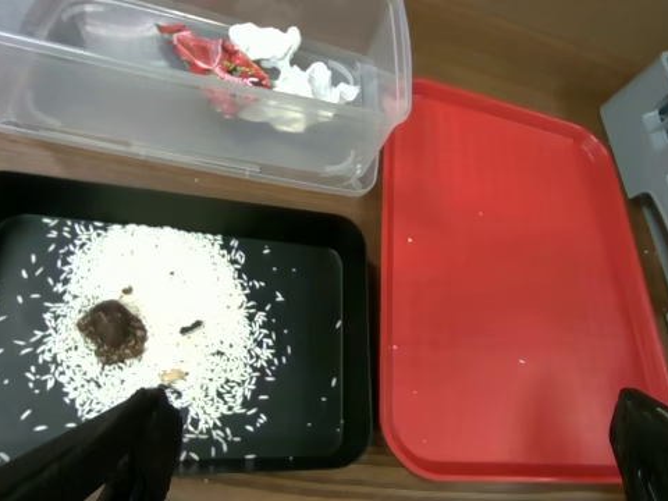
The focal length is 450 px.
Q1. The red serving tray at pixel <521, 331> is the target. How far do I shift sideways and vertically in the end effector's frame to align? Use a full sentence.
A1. To line the gripper up with the red serving tray at pixel <521, 331> in its own frame, it should move 11.6 cm right and 17.9 cm down.

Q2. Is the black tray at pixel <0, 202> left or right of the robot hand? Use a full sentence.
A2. Relative to the gripper, the black tray at pixel <0, 202> is on the left.

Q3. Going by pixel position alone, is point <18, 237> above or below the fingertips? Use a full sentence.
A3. Point <18, 237> appears above the fingertips in the camera image.

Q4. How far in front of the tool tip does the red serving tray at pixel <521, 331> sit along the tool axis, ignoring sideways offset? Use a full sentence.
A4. The gripper's remaining advance to be level with the red serving tray at pixel <521, 331> is 27.3 cm.

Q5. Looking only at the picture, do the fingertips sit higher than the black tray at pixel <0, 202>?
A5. No.

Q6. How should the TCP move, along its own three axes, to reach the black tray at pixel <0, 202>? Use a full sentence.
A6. Measured from the fingertips in the end effector's frame, the black tray at pixel <0, 202> lies 26.7 cm left, 3.1 cm down and 21.4 cm forward.

